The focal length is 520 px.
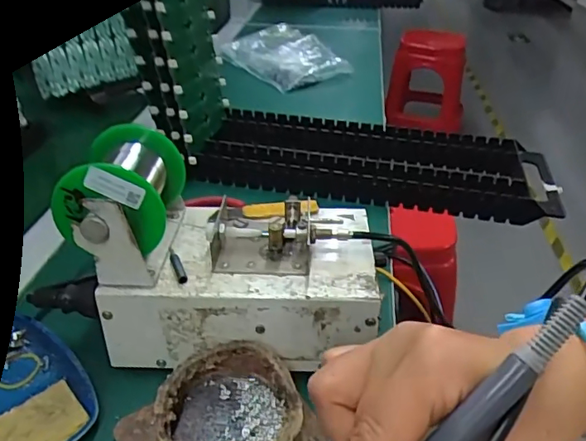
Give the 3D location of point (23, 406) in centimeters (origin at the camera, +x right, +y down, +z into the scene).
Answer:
(-16.9, 11.7, 32.9)

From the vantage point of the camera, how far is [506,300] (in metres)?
0.618

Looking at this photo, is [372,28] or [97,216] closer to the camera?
[97,216]

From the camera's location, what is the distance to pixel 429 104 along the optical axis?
105.53 inches

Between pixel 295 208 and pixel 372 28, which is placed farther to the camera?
pixel 372 28

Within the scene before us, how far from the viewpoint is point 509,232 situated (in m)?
0.536

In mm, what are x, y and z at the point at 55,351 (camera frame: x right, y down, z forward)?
(-166, 92, 365)

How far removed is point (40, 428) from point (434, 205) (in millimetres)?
395

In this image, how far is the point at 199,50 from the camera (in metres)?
0.583

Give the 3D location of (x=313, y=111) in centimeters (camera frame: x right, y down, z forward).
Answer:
(3.5, -18.8, 90.2)

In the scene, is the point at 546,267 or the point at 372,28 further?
the point at 372,28

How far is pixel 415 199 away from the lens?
0.535 metres

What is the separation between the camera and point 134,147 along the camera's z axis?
36.9 cm

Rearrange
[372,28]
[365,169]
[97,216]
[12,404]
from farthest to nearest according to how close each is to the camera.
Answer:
[372,28] > [365,169] > [12,404] > [97,216]

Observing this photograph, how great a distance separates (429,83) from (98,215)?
2417 mm

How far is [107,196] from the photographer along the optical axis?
319mm

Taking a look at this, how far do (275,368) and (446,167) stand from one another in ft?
1.212

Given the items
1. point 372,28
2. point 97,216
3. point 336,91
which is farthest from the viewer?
point 372,28

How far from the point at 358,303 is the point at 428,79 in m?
2.336

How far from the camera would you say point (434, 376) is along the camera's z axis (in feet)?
0.667

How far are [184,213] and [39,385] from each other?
155 millimetres

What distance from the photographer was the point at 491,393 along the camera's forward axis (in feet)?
0.650

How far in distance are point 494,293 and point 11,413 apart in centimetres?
50.3
